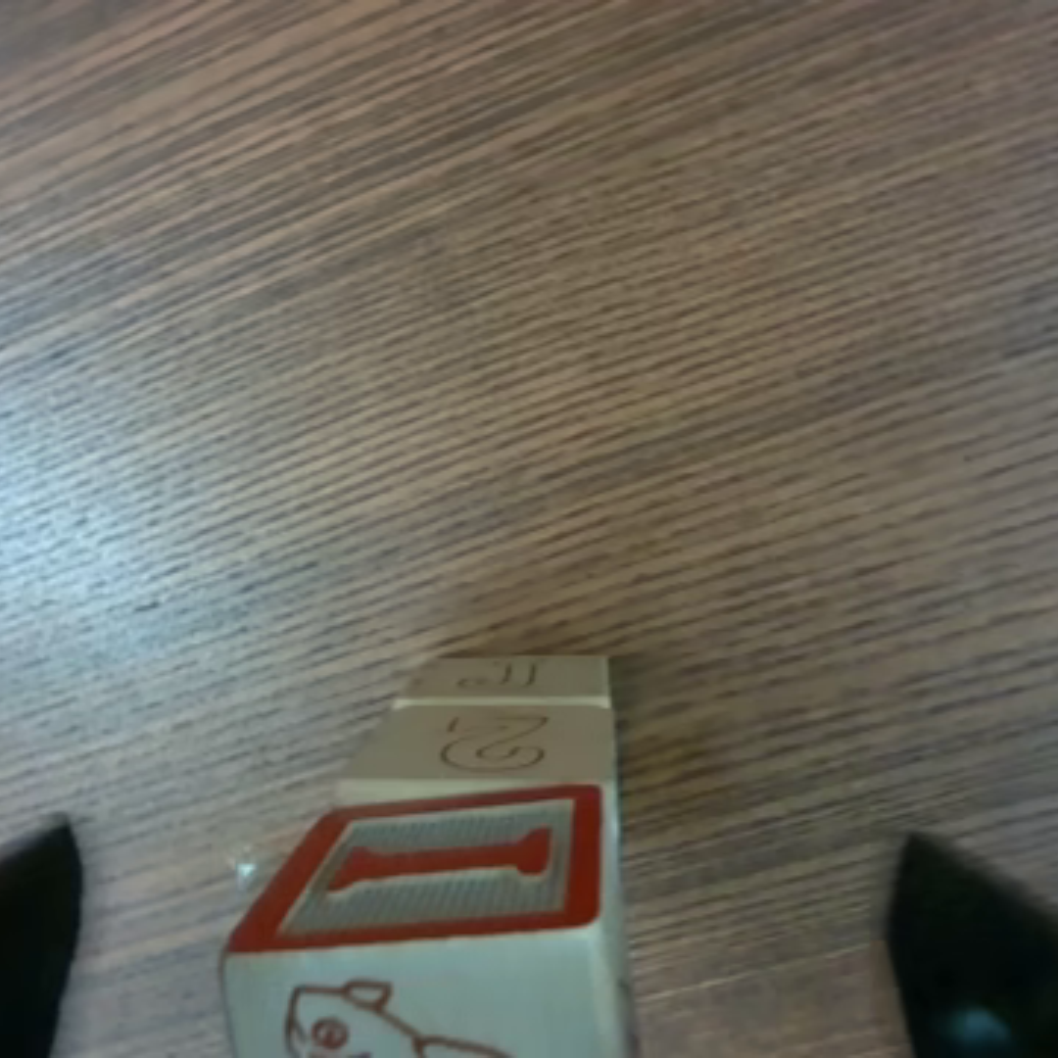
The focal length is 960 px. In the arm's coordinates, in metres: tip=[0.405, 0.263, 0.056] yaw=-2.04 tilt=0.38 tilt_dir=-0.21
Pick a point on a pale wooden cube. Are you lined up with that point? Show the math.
Pale wooden cube: at (456, 680)
Going straight down, the gripper lands at: (482, 877)
Error right in the picture ~ -0.010 m
Error up in the picture ~ 0.008 m
Picture right, in the arm's axes = (cos(yaw), sin(yaw)) = (cos(-2.04), sin(-2.04)) = (-0.452, -0.892)
Picture up, in the arm's axes = (-sin(yaw), cos(yaw)) = (0.892, -0.452)
Move = error right * picture right + error up * picture up = -0.010 * (-0.452, -0.892) + 0.008 * (0.892, -0.452) = (0.012, 0.005) m
Goal = tip + move = (0.405, 0.263) + (0.012, 0.005) = (0.417, 0.268) m
Distance to move = sqrt(0.012**2 + 0.005**2) = 0.013 m
Lined up (within 0.02 m)? 0.013 < 0.02, so yes
